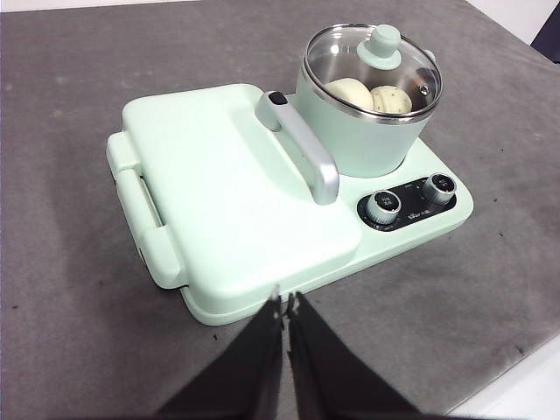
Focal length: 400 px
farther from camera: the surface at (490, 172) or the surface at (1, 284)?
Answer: the surface at (490, 172)
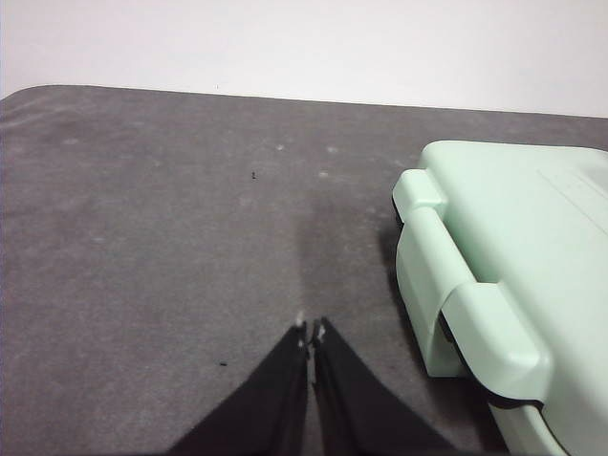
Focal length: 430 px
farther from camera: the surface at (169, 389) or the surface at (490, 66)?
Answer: the surface at (490, 66)
